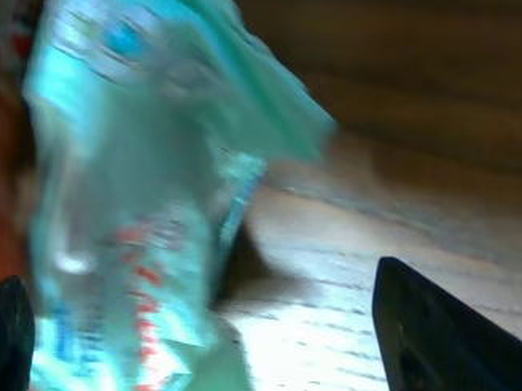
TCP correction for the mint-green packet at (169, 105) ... 3 mm left; 35 mm up
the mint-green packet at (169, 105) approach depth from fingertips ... 17 mm
